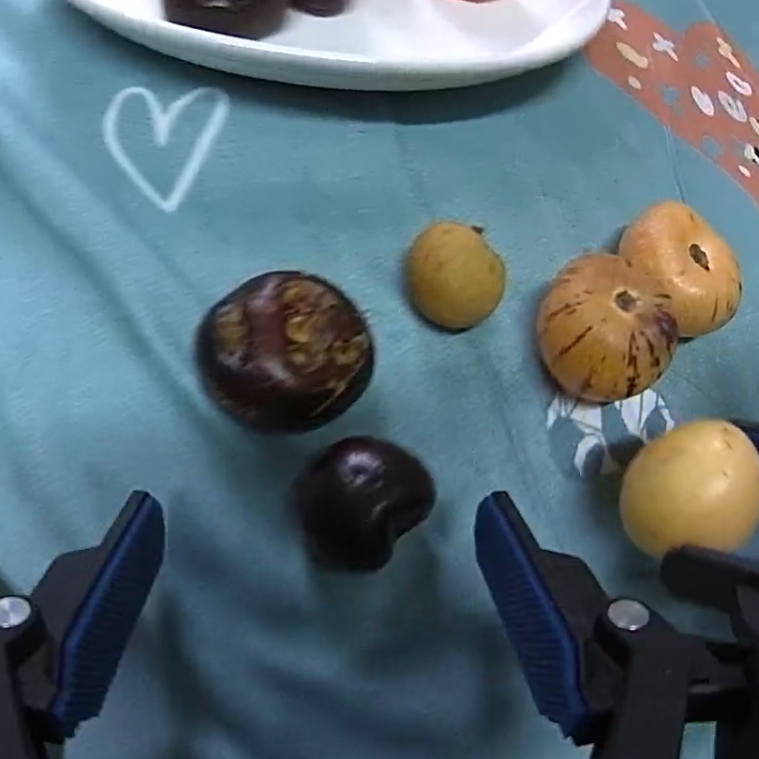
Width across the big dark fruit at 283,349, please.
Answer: 4.0 cm wide.
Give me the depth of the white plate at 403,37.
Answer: Roughly 19.6 cm.
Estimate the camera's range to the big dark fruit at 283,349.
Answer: About 13.3 cm from the camera.
